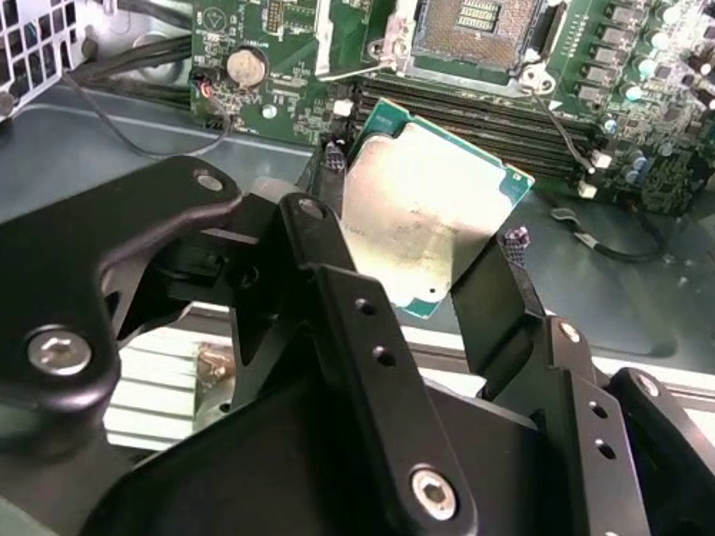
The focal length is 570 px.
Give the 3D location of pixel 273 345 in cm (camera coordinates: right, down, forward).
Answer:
(-1.5, 1.4, 10.2)

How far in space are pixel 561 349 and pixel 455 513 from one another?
6.1 centimetres

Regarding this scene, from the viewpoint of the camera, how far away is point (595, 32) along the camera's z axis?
282mm

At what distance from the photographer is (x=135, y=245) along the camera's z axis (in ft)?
0.280

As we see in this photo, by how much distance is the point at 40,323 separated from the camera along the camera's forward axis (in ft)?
0.216

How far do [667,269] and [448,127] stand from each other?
14.1cm

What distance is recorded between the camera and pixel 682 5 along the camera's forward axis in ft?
0.891

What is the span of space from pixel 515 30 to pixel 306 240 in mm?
230

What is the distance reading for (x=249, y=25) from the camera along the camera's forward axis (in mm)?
289

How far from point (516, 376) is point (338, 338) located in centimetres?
5.5

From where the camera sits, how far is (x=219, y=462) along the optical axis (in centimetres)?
6.4

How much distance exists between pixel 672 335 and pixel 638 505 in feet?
0.685

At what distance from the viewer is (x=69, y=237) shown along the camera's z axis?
0.261 feet

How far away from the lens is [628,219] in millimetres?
333

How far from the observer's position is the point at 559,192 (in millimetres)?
337

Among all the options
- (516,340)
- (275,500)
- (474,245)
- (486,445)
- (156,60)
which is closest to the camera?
(275,500)

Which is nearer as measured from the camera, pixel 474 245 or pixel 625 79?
pixel 474 245

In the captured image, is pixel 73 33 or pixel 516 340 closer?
pixel 516 340

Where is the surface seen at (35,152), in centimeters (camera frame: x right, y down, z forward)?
(-15.7, -5.6, 27.5)

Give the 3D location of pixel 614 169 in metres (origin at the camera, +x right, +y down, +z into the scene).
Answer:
(0.152, -0.059, 0.329)

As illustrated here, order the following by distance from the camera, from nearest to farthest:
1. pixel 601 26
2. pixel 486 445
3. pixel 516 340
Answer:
1. pixel 486 445
2. pixel 516 340
3. pixel 601 26

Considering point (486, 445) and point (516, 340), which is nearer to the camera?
point (486, 445)

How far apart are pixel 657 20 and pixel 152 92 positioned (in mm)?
277
